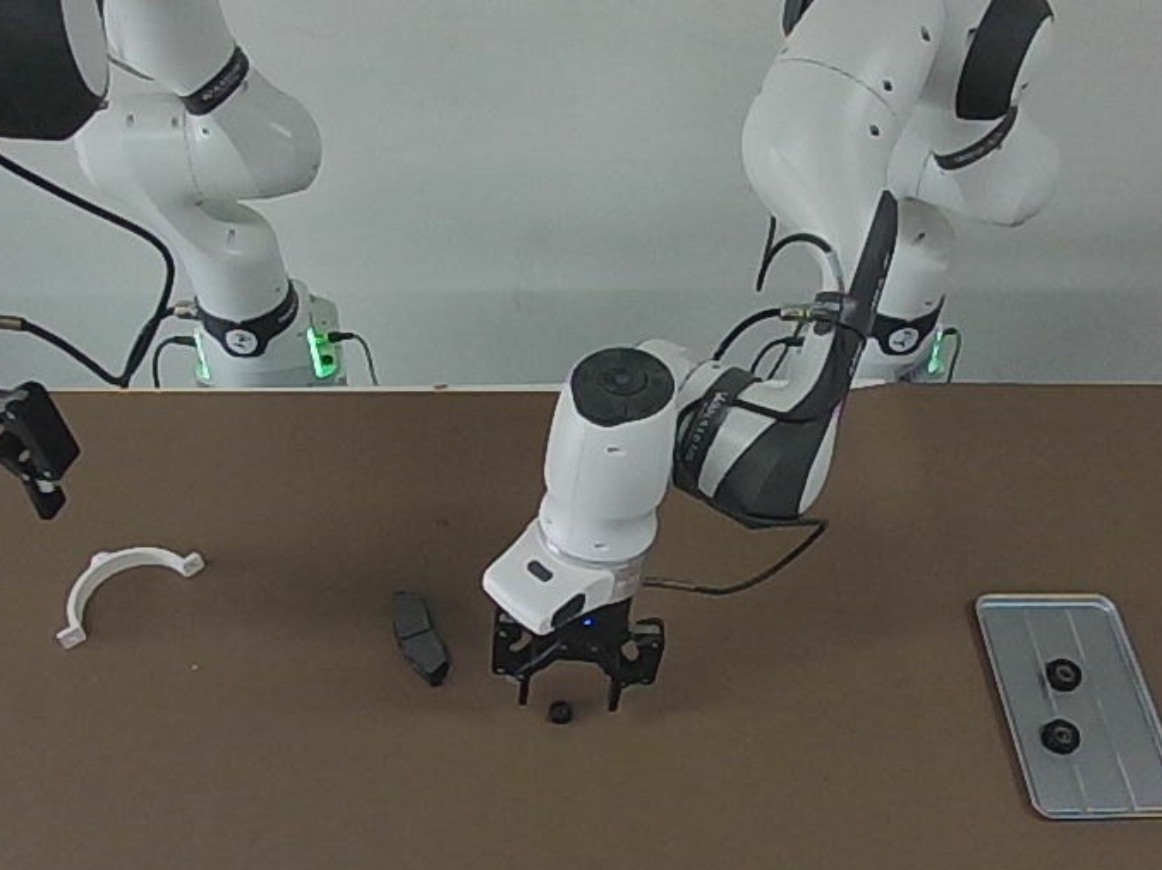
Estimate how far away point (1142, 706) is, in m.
1.00
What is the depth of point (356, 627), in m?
1.04
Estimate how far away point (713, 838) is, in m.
0.92
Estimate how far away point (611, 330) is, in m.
2.00
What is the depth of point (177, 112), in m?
1.08
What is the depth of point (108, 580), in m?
1.07
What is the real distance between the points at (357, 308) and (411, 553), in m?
0.98
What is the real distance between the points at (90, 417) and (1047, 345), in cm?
171.9
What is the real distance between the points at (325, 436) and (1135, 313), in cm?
161.9
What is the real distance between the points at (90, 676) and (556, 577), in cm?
51.9
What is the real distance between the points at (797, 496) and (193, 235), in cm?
78.5
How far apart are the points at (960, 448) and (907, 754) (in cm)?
40.4
